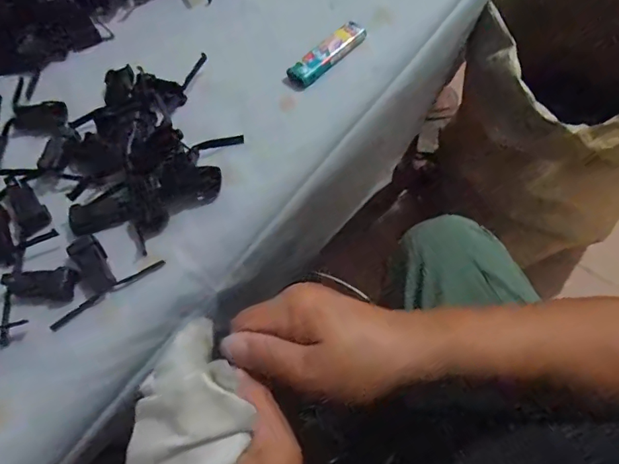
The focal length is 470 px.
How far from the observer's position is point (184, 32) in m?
0.436

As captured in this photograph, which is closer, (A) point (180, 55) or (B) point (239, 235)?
(B) point (239, 235)

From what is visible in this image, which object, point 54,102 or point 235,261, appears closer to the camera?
point 235,261

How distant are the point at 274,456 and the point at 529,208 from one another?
71.6cm

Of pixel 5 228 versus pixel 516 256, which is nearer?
pixel 5 228

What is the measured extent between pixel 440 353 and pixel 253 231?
0.560 feet

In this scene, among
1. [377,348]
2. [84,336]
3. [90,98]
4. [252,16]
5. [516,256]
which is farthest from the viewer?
[516,256]

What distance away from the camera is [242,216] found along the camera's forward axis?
0.360m

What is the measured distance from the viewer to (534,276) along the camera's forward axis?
849 mm

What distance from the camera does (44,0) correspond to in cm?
43.8

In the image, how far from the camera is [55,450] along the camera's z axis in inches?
11.63

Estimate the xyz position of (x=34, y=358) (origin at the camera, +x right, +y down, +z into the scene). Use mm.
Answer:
(-183, 84, 313)

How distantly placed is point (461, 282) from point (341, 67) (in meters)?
0.221

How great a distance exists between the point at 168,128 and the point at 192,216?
0.071 m

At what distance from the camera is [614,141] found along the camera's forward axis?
16.59 inches

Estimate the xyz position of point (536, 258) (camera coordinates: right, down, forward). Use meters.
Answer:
(0.401, 0.046, 0.830)

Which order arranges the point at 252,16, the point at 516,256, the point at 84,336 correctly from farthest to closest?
the point at 516,256
the point at 252,16
the point at 84,336

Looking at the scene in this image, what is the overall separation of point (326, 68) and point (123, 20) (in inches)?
8.36

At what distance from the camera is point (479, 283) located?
16.86 inches

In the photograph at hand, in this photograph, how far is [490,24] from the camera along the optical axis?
0.487 m

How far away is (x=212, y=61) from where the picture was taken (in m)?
0.410

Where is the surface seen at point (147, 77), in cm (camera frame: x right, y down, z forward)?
(-13.9, -13.2, 40.3)
